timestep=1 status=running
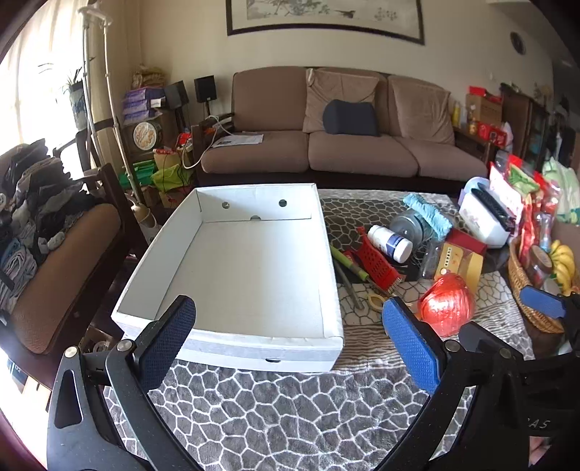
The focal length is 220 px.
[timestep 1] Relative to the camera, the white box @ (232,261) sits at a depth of 47.1 centimeters.
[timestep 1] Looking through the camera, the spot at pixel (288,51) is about 136.8 centimeters away.
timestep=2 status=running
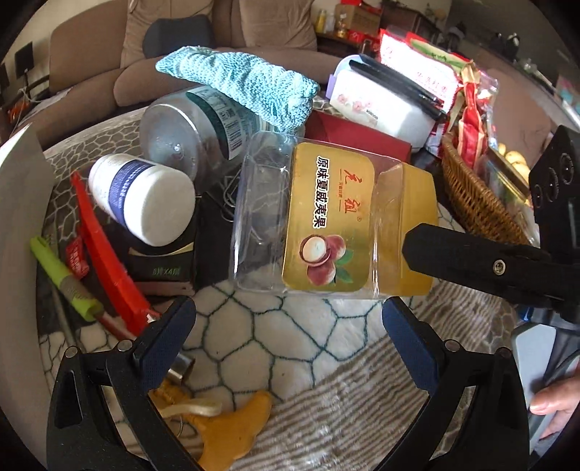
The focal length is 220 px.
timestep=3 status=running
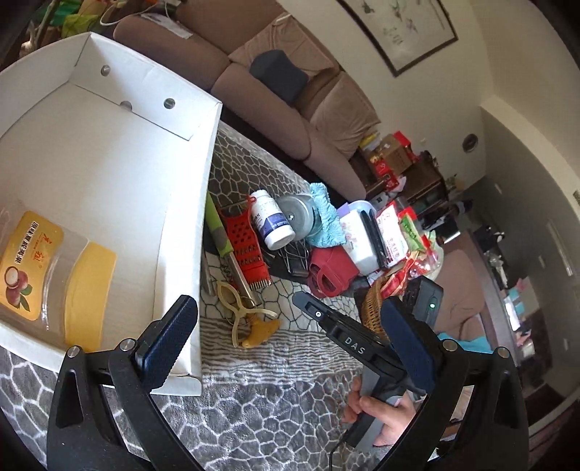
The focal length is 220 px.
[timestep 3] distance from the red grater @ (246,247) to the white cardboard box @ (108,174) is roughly 22.6 centimeters
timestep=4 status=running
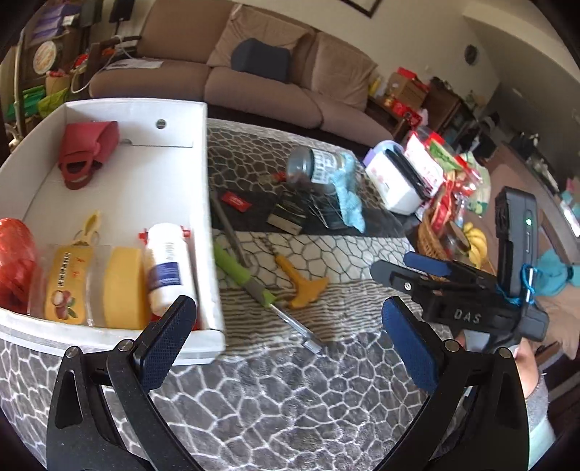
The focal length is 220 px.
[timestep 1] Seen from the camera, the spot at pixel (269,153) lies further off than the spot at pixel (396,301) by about 105.7 centimeters.
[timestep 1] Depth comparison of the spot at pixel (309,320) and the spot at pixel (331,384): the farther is the spot at pixel (309,320).
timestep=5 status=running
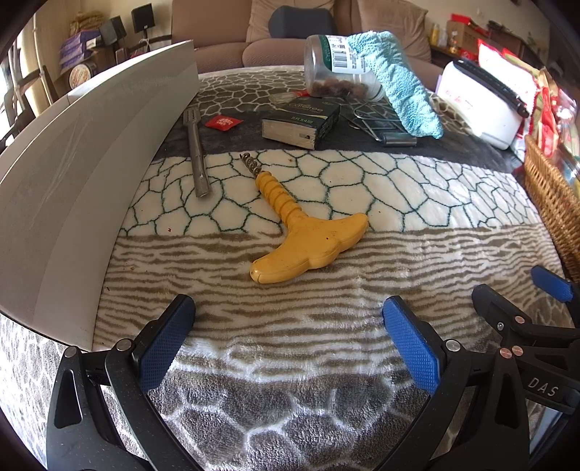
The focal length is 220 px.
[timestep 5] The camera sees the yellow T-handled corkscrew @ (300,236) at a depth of 12.2 centimeters.
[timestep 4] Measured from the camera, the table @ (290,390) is 20.4 centimeters away.
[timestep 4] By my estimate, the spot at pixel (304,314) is 27.8 centimeters from the camera.
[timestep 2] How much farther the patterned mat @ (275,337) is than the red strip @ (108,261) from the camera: 3.6 centimeters.
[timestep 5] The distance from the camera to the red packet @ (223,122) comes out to 21.8 centimeters.
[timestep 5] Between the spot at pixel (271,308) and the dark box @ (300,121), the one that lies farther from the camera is the dark box @ (300,121).
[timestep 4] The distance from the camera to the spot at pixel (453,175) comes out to 44.7 centimeters.
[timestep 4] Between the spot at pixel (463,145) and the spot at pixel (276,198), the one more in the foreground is the spot at pixel (276,198).
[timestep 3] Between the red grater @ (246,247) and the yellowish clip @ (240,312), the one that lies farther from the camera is the red grater.
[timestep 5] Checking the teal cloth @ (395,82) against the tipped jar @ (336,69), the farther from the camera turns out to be the tipped jar.
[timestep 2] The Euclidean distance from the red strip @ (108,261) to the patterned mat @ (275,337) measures 11.7 centimeters.
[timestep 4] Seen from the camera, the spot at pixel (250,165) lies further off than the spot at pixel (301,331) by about 19.6 centimeters.
